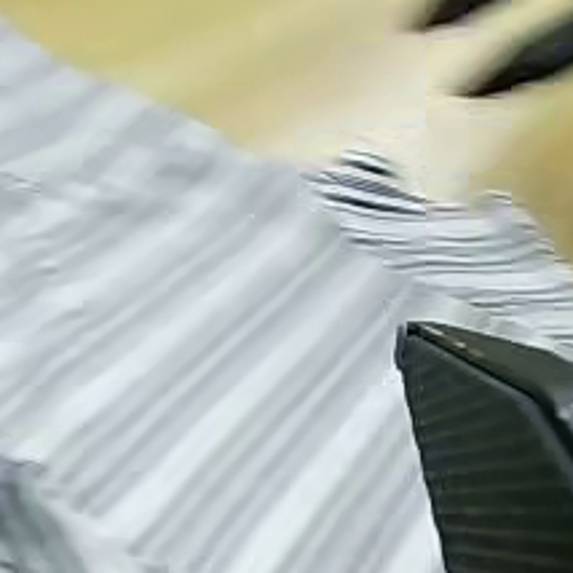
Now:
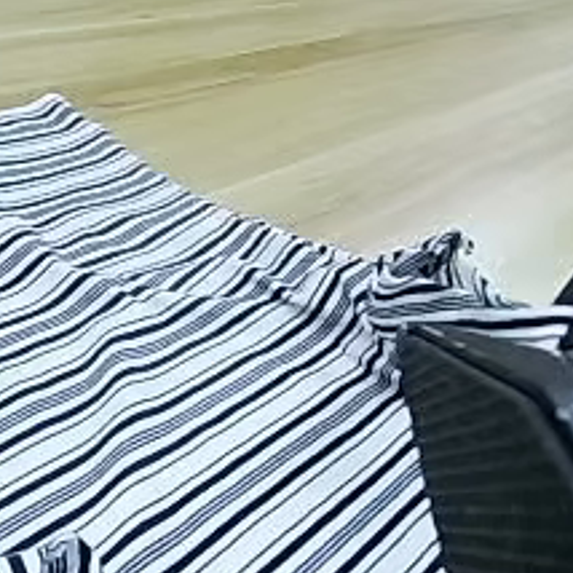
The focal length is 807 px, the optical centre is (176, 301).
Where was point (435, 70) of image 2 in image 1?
out of view
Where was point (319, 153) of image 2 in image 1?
[231, 28]
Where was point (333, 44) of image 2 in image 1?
out of view
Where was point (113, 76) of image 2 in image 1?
out of view
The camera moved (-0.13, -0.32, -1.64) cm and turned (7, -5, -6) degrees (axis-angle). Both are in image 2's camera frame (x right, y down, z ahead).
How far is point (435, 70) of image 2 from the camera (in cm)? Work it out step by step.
Same point in image 1: out of view, so can't triangulate
Depth by eye ≈ 69.1 cm
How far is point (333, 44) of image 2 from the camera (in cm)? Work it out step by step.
Same point in image 1: out of view, so can't triangulate
Depth by eye ≈ 67.5 cm
